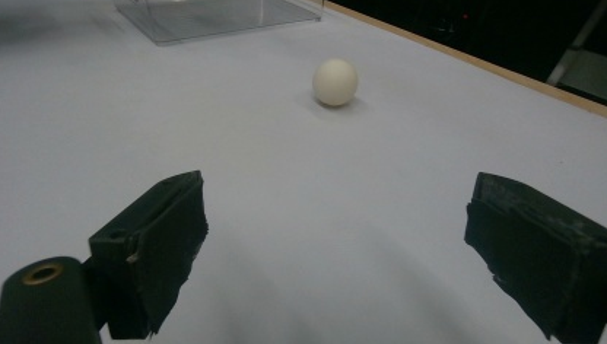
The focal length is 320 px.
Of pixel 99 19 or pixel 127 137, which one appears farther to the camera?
pixel 99 19

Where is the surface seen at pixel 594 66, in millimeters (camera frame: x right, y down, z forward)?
(1118, -407, 1212)

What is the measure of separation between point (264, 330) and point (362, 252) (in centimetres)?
6.4

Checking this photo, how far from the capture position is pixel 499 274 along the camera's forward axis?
0.082 m

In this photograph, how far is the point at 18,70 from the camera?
0.284 meters

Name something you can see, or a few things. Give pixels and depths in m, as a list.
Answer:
- ball (334, 82): 0.260 m

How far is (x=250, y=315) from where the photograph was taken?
0.139 m

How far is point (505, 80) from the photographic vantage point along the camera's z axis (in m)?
0.365

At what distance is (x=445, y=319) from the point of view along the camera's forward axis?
0.146 metres

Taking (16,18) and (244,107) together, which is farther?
(16,18)

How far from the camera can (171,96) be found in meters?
0.273

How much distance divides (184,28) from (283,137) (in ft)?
0.846

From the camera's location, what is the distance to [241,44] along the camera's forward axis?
374mm

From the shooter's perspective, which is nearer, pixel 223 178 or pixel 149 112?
pixel 223 178

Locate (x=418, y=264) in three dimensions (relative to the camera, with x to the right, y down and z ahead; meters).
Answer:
(0.060, 0.049, 0.167)

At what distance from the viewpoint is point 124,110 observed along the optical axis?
9.91 inches

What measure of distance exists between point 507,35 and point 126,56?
1.431 m

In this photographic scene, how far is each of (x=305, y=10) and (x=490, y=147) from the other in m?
0.369
